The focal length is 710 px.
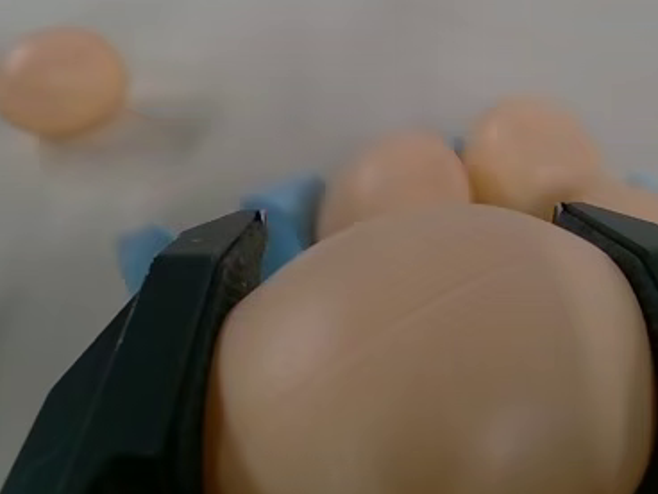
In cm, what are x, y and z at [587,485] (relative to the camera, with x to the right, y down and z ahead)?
(2.3, 2.1, 6.2)

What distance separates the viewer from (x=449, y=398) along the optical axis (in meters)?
0.061

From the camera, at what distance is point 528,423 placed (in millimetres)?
61

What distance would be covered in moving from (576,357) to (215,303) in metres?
0.036

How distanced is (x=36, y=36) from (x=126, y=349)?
0.800 feet

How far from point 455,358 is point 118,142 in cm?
24.9

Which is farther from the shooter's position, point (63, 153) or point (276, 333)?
point (63, 153)

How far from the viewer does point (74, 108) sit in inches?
10.85

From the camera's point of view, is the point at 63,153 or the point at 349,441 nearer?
the point at 349,441

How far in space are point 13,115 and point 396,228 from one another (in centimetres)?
24.2

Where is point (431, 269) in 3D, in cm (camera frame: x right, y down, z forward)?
(1.0, 0.2, 6.9)

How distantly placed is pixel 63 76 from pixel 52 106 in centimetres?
1.3

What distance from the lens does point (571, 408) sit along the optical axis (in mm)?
62

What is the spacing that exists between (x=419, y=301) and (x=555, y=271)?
0.047ft

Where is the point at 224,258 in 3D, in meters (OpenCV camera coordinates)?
(-0.012, 0.001, 0.079)

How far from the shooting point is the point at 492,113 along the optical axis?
0.217m

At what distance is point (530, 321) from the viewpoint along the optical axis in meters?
0.064

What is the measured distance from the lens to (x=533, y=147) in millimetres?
208

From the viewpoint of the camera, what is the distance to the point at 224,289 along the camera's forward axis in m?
0.076

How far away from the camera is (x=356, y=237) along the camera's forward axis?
7.6 centimetres
